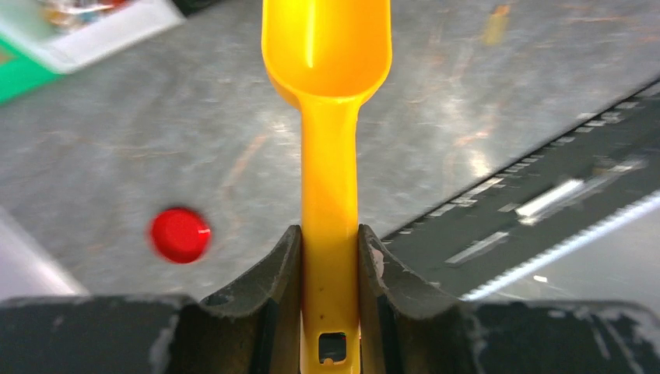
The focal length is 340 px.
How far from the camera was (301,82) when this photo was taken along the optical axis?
0.502ft

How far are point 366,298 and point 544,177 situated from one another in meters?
0.350

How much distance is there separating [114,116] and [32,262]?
208 millimetres

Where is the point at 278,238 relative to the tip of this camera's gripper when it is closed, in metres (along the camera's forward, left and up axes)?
(0.231, 0.062, -0.039)

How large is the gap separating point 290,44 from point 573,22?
12.15 inches

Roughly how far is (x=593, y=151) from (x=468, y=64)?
0.169 metres

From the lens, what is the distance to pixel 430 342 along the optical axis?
4.5cm

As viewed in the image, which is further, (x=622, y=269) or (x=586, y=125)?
(x=622, y=269)

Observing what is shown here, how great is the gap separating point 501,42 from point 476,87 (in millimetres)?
46

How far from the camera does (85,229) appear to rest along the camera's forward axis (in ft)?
1.217

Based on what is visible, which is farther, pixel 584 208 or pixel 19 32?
pixel 584 208

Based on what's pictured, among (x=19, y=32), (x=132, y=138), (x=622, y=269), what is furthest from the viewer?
(x=622, y=269)

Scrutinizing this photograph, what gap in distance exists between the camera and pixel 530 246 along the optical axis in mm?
387

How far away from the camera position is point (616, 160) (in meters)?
0.360

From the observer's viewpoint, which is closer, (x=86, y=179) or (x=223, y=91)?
(x=223, y=91)

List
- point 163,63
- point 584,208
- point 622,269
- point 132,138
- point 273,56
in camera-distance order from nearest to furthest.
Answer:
point 273,56 < point 163,63 < point 132,138 < point 584,208 < point 622,269

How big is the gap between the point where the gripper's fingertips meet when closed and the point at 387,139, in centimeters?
21.9

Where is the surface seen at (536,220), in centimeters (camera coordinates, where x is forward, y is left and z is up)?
(37.8, -22.8, -3.7)

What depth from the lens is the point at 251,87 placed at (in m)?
0.330

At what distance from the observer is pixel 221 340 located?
0.146 ft

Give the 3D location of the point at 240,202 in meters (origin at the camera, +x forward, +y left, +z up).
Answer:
(0.366, 0.104, -0.016)

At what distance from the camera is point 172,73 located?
0.324 meters

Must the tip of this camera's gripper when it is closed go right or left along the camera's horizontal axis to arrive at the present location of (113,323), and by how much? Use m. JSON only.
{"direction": "left", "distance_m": 0.019}

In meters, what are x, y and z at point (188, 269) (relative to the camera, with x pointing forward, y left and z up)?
(0.390, 0.171, -0.095)

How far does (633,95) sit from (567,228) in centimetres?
15.2

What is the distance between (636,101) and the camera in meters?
0.342

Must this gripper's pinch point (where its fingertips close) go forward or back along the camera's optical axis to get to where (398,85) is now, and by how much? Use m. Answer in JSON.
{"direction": "forward", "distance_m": 0.183}
